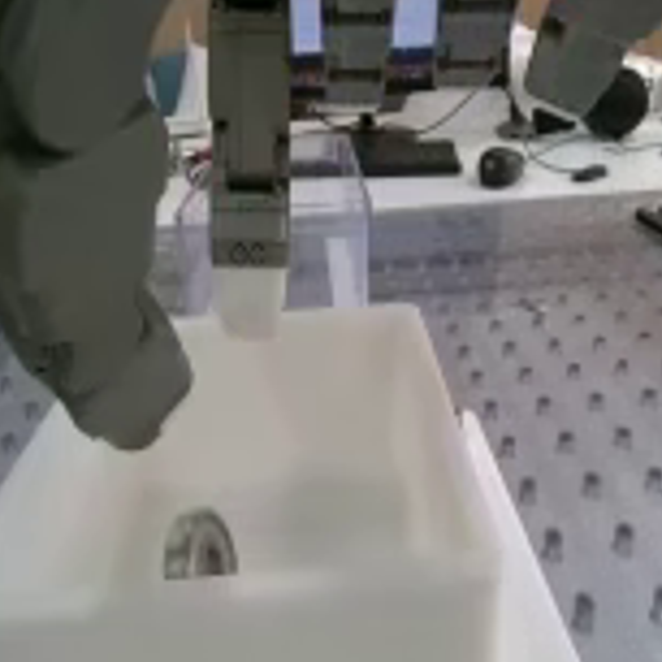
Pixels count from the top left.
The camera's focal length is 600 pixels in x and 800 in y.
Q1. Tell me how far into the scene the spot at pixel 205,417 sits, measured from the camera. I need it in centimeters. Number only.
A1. 21

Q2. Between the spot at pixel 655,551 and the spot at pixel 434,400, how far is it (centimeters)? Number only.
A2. 10

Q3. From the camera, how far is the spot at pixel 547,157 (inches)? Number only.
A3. 39

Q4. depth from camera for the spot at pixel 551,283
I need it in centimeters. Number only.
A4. 39

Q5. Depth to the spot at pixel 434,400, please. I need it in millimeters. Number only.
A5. 158

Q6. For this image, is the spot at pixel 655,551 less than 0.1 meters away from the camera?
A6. no

